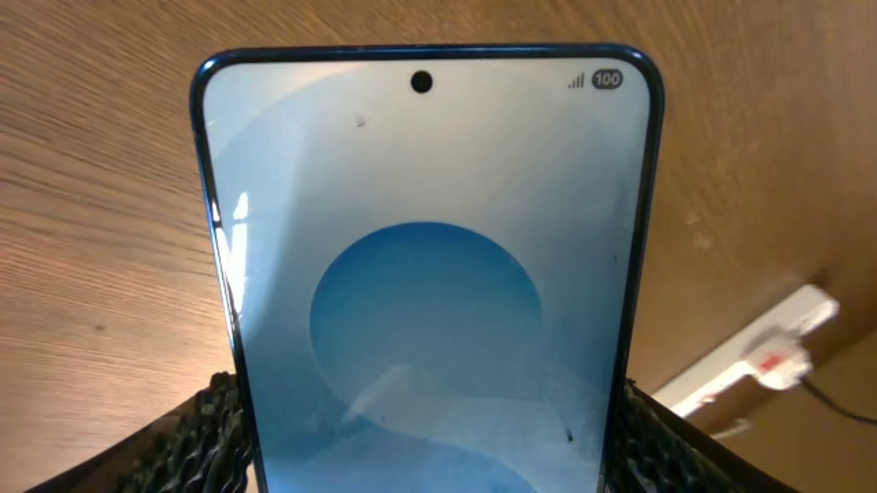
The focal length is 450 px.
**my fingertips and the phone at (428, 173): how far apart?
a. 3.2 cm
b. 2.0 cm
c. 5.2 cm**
c

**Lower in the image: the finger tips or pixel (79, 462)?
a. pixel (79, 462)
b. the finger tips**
a

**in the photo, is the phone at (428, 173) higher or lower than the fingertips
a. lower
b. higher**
b

